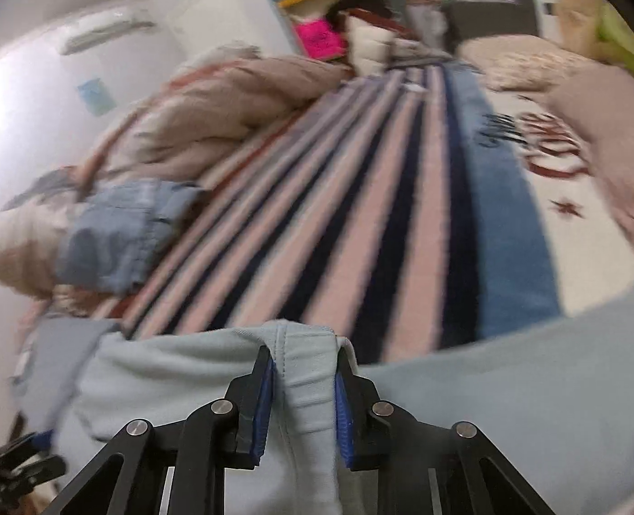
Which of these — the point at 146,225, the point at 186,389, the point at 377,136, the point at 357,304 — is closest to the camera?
the point at 186,389

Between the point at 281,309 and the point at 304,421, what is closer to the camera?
the point at 304,421

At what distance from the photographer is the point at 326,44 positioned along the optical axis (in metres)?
1.95

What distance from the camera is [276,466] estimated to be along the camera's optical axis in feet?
0.33

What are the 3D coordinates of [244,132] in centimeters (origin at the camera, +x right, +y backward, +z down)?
(-19.7, -71.2, -35.5)

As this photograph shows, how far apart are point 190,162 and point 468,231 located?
62.5 cm

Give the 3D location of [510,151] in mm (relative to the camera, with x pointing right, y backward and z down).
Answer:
(248, -276, -141)

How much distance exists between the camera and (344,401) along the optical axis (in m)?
0.08

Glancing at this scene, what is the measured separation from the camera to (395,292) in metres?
0.20

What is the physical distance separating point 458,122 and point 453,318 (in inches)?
14.52

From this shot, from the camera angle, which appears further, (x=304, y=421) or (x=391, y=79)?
(x=391, y=79)

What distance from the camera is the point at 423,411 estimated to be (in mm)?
122

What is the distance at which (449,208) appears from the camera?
24.6cm

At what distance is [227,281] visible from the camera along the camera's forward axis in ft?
0.93

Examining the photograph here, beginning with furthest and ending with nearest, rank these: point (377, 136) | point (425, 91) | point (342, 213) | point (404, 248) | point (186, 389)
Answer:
point (425, 91) → point (377, 136) → point (342, 213) → point (404, 248) → point (186, 389)

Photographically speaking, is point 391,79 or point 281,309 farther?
point 391,79

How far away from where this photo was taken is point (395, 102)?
1.828 feet

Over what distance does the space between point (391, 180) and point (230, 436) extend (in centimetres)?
31.2

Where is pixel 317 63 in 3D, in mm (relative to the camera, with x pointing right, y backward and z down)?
(13, -792, -667)

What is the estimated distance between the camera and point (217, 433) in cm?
6.2

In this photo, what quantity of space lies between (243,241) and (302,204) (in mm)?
87

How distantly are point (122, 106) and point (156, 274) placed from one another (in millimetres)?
2688

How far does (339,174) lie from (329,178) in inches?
0.58
